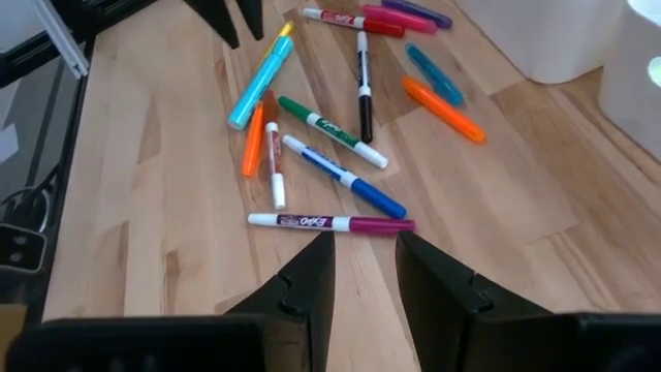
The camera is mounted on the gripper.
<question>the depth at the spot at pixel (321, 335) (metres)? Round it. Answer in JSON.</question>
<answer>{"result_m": 0.08}</answer>
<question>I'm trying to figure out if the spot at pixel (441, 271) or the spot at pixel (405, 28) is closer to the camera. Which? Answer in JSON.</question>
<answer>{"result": "spot at pixel (441, 271)"}</answer>
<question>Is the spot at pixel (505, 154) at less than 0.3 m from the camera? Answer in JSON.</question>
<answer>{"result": true}</answer>
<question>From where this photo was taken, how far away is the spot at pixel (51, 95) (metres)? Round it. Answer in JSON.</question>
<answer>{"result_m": 0.52}</answer>
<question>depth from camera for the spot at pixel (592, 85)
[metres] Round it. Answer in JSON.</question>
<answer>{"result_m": 0.24}</answer>
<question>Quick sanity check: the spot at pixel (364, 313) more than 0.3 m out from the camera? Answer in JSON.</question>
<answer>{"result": false}</answer>
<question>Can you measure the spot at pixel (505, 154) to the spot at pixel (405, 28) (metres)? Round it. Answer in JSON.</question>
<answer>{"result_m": 0.17}</answer>
